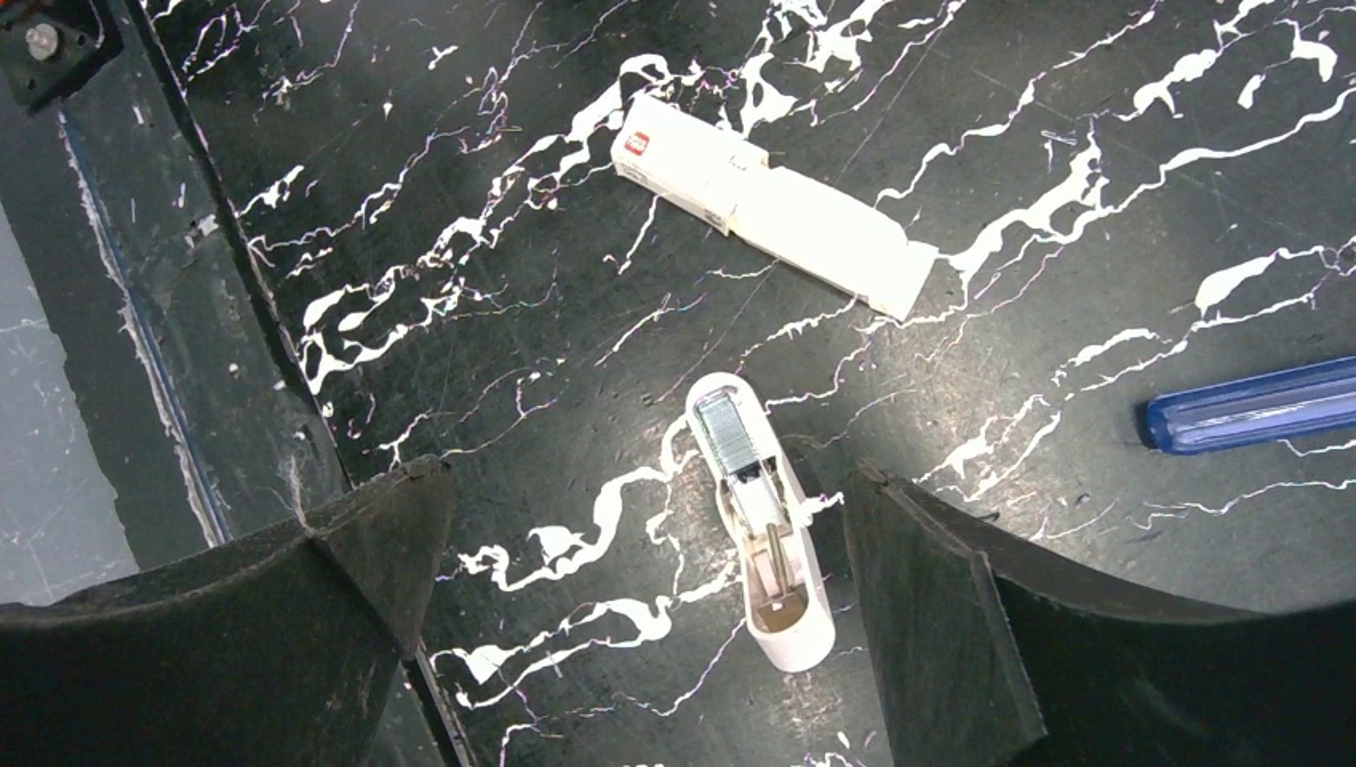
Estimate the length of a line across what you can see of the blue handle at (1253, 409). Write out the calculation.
Actual size ≈ 2.0 cm
Edges: (1248, 379), (1260, 442)
Size in the image = √((1260 − 1248)² + (442 − 379)²) = 64 px
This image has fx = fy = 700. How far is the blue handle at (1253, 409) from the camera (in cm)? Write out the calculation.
Distance = focal length × actual size ÷ size in the image = 700 × 2.0 ÷ 64 = 21.9 cm
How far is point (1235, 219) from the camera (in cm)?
22.9
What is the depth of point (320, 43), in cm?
32.8
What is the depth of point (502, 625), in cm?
29.3
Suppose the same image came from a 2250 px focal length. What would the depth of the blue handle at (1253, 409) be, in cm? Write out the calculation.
Distance = focal length × actual size ÷ size in the image = 2250 × 2.0 ÷ 64 = 70.3 cm
